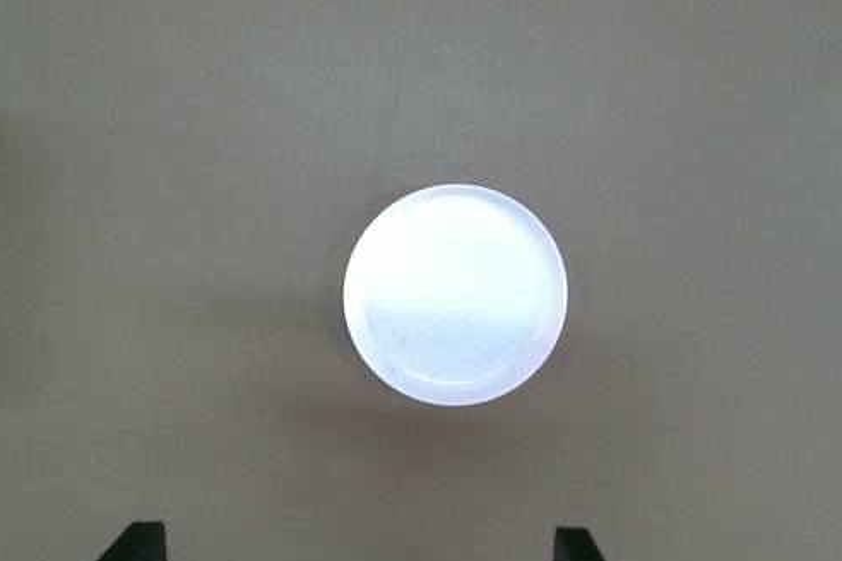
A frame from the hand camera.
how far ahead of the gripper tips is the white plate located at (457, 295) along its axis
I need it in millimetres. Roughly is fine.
395
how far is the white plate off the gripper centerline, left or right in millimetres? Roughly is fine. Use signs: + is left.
-54
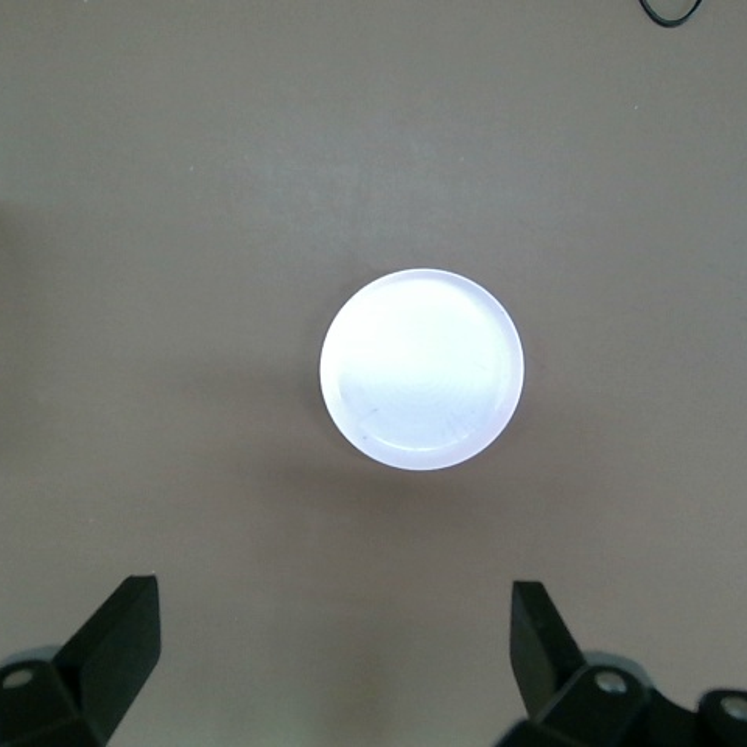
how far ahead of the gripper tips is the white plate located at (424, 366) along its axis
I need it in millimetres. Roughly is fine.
394
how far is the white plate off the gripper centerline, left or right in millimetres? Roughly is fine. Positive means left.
-54
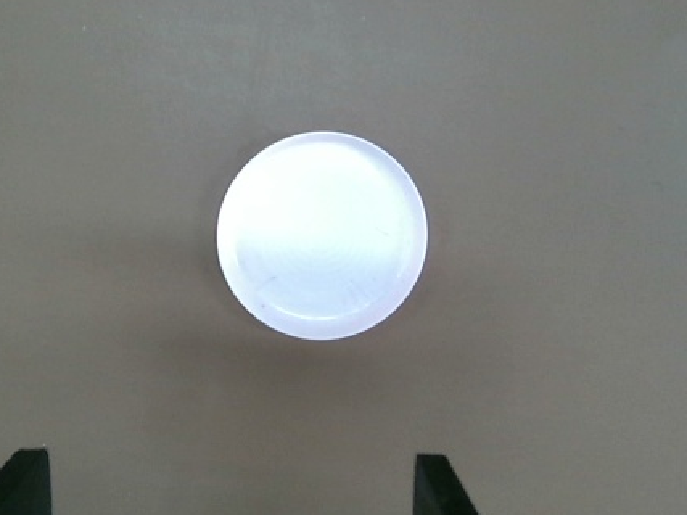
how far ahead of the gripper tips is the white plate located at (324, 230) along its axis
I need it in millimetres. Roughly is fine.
394
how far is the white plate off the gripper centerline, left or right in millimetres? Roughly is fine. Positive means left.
-54
